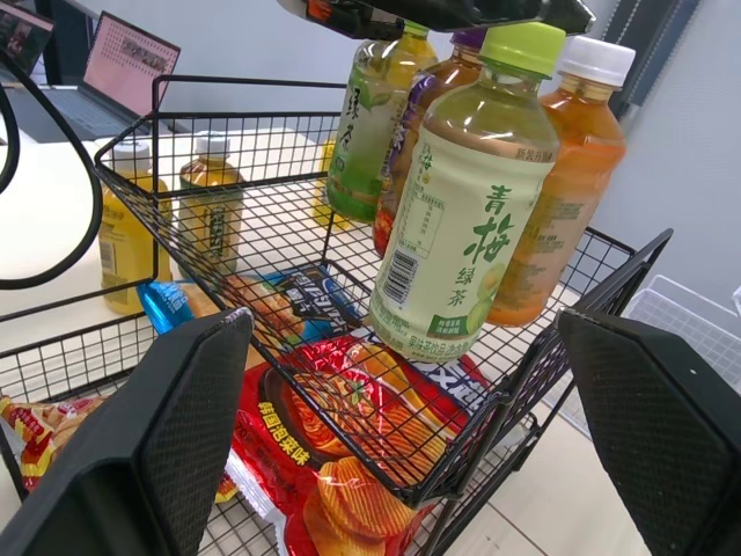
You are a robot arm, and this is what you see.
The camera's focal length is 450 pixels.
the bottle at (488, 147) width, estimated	5.3cm
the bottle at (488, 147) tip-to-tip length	14.9cm
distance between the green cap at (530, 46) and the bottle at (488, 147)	3.8cm
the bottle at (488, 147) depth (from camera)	17.2cm
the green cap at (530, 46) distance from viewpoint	16.2cm
